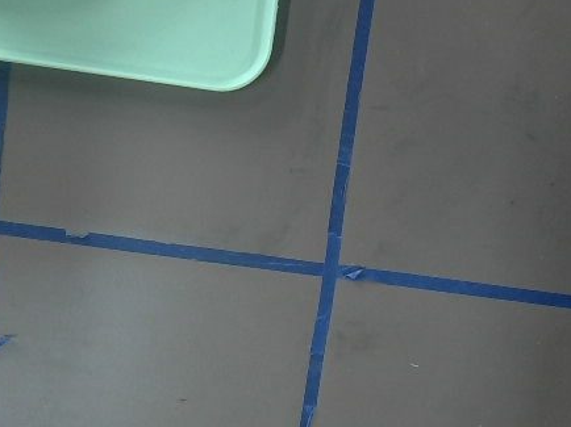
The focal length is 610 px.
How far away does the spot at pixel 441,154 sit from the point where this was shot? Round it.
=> 44 centimeters
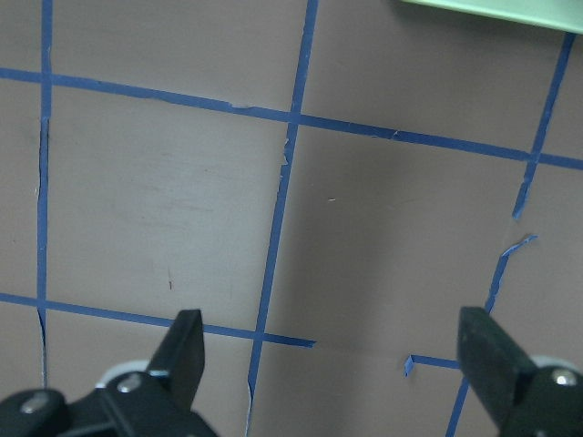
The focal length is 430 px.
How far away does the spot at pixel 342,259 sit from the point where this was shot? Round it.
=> 45 centimeters
